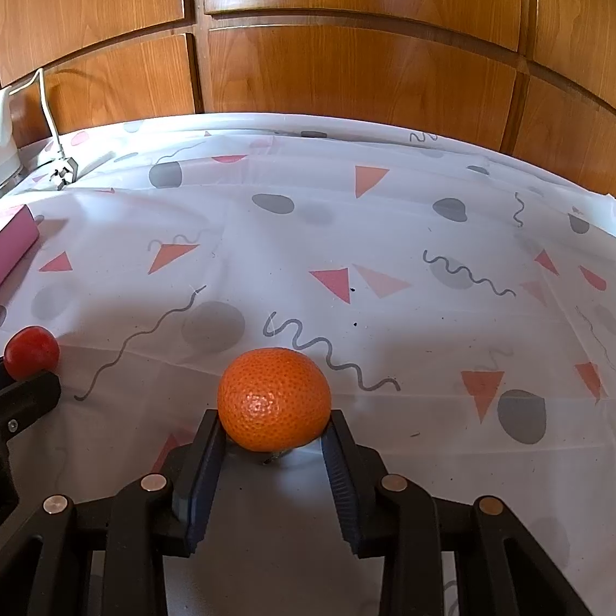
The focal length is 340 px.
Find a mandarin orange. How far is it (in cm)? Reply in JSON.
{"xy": [275, 396], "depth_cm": 10.0}
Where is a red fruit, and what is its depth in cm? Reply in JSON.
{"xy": [33, 349], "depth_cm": 12.8}
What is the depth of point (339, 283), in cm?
18.0
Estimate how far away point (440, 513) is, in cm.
6.8
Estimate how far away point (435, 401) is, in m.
0.129
